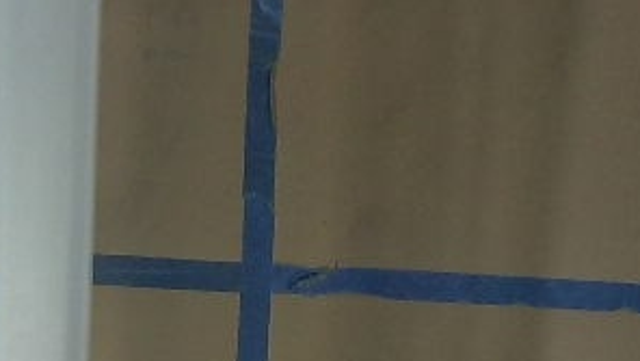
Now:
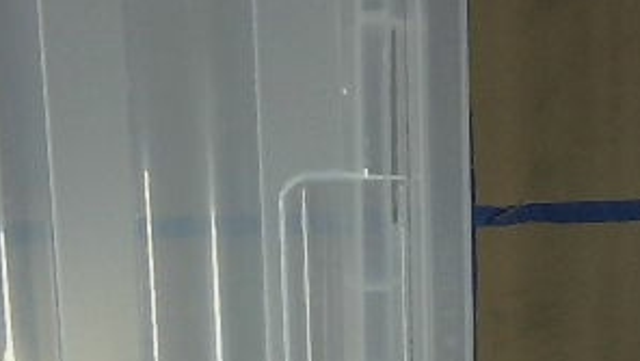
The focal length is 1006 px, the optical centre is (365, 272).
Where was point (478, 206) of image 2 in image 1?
[278, 263]
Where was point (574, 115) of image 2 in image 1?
[421, 147]
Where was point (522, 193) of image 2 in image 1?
[339, 251]
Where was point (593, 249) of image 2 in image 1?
[434, 339]
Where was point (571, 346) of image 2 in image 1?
out of view
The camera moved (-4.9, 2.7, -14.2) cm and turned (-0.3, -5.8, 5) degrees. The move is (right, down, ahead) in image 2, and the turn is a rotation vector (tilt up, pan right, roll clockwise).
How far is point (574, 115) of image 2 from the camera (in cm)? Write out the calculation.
Match in image 1: (421, 147)
Lens distortion: small
With the camera's turn undone = (421, 147) rotated by (0.3, 5.8, -5) degrees = (512, 131)
Shift in x = 512 - 574 = -62 px
Pixels from centre = 512 - 365 = 147 px
Depth = (focal length · move right - pixels from centre · move ahead) / shift = (1006 · (-4.9) - 147 · (-14.2)) / (-62) = (-4929.4 - (-2087.4)) / (-62) = -2842 / (-62) = 45.8 cm
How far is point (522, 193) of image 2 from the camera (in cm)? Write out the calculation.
Match in image 1: (339, 251)
Lens distortion: small
With the camera's turn undone = (339, 251) rotated by (0.3, 5.8, -5) degrees = (439, 244)
Shift in x = 439 - 522 = -83 px
Pixels from centre = 439 - 365 = 74 px
Depth = (focal length · move right - pixels from centre · move ahead) / shift = (1006 · (-4.9) - 74 · (-14.2)) / (-83) = (-4929.4 - (-1050.8)) / (-83) = -3878.6 / (-83) = 46.7 cm
